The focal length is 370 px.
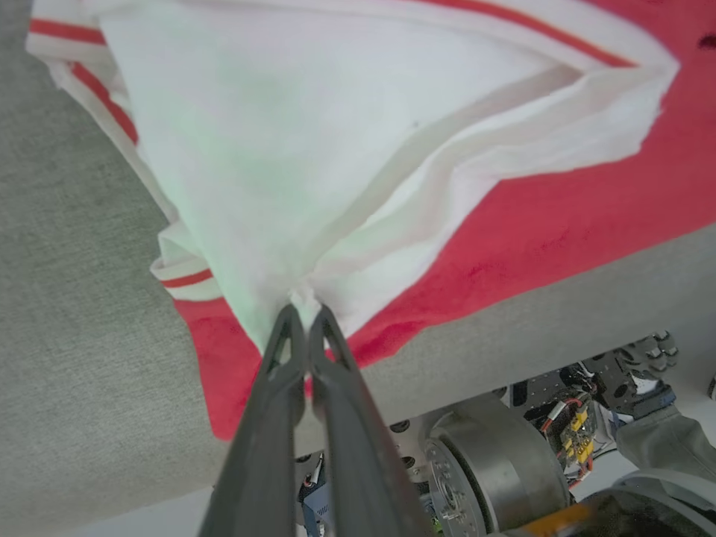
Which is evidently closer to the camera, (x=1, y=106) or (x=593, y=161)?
(x=1, y=106)

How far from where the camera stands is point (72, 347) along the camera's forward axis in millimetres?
129

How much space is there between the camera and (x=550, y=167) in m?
0.158

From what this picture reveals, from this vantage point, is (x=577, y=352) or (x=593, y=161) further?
(x=577, y=352)

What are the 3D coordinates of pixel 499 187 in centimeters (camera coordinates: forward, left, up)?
(15.7, -5.7, 3.4)

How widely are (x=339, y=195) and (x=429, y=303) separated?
0.076m

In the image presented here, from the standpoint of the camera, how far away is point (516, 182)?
6.27 inches

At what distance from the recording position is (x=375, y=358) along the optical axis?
175 mm

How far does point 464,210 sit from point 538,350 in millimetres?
114

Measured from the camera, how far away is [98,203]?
113 millimetres

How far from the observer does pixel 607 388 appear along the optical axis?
1.818 feet

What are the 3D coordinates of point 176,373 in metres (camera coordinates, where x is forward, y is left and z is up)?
(0.150, 0.080, -0.046)

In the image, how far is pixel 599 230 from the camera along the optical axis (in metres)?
0.189

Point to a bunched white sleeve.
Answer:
(311, 134)

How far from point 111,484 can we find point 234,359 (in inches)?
3.70

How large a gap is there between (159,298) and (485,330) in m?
0.159

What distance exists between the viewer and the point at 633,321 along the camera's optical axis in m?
0.239
